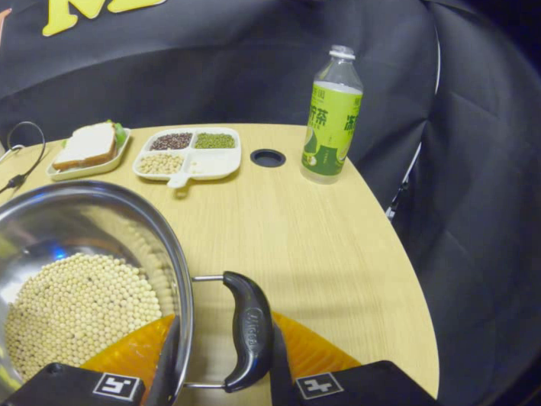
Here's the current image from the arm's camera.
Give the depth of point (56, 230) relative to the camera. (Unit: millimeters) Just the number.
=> 171
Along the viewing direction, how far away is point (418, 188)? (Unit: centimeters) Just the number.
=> 75.3
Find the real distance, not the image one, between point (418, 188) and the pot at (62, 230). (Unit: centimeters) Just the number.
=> 93.7
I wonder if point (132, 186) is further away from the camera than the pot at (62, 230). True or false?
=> True.
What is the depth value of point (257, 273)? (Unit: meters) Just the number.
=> 0.226
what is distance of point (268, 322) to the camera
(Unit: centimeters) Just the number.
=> 10.7
